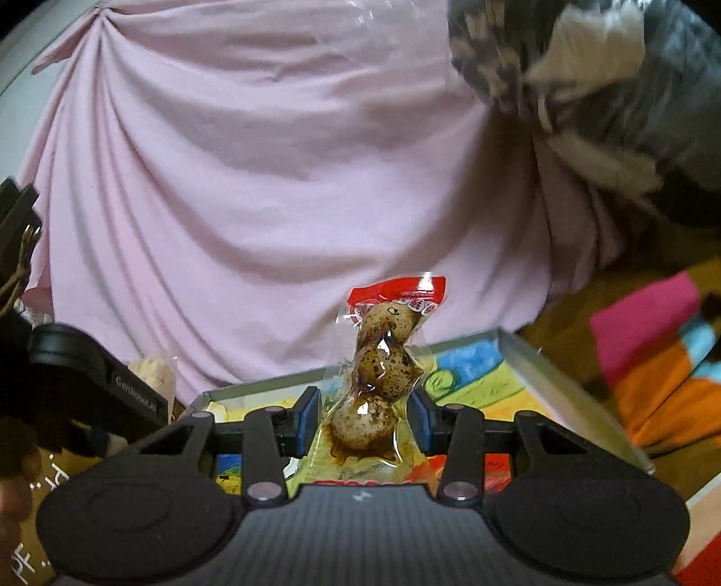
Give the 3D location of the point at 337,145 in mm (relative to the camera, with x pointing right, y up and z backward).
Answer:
(-33, 216, -394)

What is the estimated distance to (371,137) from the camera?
395mm

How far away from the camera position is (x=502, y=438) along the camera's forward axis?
3.47 inches

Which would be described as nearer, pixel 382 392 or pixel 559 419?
pixel 382 392

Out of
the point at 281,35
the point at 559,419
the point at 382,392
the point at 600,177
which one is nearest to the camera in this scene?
the point at 382,392

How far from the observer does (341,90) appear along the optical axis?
39.4cm

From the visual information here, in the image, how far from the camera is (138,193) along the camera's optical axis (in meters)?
0.395

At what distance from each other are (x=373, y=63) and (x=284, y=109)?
0.468 ft

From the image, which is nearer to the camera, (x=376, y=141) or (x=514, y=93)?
(x=514, y=93)

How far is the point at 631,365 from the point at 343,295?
285 millimetres

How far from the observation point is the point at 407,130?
397 millimetres

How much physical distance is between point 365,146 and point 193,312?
305 millimetres

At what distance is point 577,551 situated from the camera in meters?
0.033

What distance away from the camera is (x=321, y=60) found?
0.391m

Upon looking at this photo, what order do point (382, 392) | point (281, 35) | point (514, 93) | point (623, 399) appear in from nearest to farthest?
point (382, 392) → point (623, 399) → point (514, 93) → point (281, 35)

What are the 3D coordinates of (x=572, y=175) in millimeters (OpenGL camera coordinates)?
(278, 183, -353)

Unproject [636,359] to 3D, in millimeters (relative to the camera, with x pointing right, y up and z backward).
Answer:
(188, -33, -170)

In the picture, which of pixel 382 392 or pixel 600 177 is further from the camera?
pixel 600 177

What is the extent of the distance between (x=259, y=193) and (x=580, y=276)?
0.410 metres

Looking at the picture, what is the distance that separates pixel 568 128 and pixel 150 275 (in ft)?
1.736

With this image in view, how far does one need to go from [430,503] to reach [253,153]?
0.449 meters

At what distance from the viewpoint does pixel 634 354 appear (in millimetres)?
171

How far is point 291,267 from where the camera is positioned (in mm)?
376
